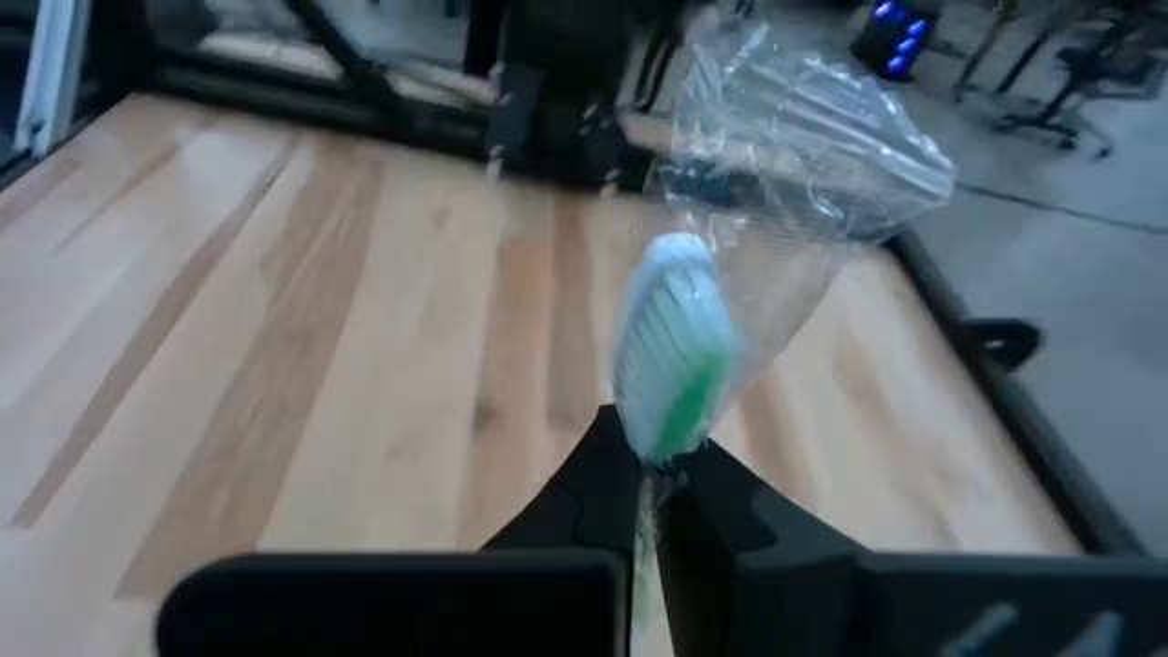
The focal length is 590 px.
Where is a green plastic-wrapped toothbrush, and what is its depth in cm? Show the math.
Location: (667, 371)
Endpoints: (620, 340), (736, 362)
Size in pixels = sqrt((736 - 620)**2 + (362 - 340)**2) = 118 px
Physical size ~ 1.8 cm
Depth = focal length * physical size / size in pixels = 590 * 1.8 / 118 = 9.0 cm
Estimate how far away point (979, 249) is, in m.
2.705
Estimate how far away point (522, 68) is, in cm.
51.7
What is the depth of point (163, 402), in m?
0.305
